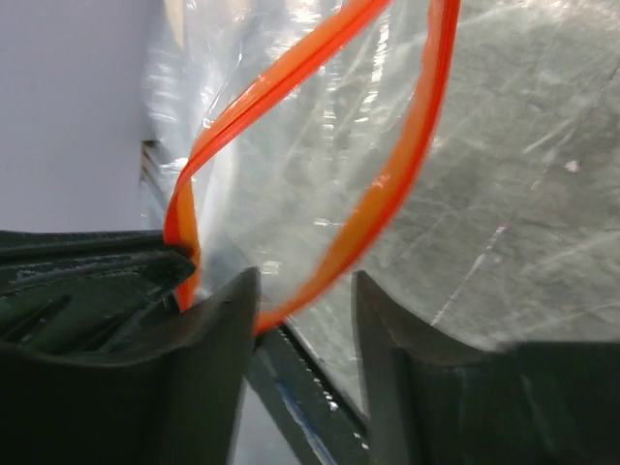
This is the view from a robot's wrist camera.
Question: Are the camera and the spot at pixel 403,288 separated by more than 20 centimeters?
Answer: Yep

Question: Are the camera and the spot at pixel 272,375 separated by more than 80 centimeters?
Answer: Nope

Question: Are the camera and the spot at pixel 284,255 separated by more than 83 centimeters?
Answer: Nope

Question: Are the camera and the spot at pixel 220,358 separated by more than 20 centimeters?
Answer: Nope

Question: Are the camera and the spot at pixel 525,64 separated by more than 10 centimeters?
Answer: Yep

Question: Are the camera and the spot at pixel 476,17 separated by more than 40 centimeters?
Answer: Nope

